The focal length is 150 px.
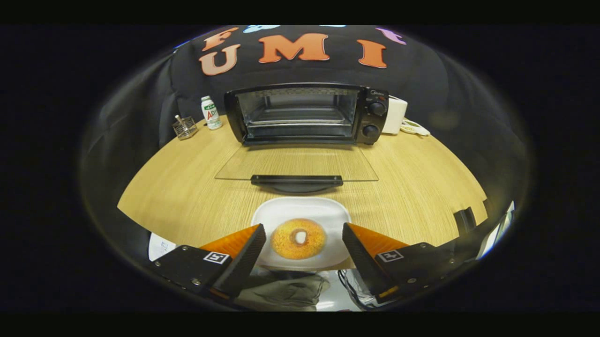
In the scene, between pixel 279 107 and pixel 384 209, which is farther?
pixel 279 107

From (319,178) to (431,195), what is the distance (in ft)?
0.807

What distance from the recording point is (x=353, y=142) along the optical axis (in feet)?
1.109

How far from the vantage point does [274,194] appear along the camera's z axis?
25.0 cm

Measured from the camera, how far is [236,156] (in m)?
0.343

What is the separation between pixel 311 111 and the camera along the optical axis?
41.9cm

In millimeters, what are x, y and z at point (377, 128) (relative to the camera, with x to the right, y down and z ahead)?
(162, -118, 300)

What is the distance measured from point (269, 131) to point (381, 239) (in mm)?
348

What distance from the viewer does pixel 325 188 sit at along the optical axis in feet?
0.783

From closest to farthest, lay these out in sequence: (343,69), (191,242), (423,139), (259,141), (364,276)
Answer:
(364,276) < (191,242) < (259,141) < (423,139) < (343,69)

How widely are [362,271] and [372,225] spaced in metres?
0.130

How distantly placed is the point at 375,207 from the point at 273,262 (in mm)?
179

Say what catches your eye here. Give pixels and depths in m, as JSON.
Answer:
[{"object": "wooden table", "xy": [187, 196], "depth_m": 0.237}]

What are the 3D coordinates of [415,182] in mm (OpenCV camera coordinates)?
(240, 19, 268)

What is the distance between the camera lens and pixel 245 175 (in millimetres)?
287

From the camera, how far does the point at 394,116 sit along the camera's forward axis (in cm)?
37.2

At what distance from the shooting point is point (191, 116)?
2.827 ft

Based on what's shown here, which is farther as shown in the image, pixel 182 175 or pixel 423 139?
pixel 423 139
